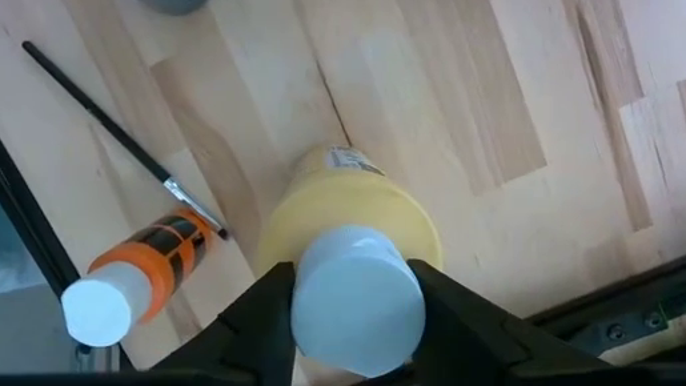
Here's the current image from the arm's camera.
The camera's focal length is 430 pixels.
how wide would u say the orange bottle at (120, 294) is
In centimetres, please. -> Approximately 3.2 cm
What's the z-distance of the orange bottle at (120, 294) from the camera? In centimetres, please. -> Approximately 15.7 cm
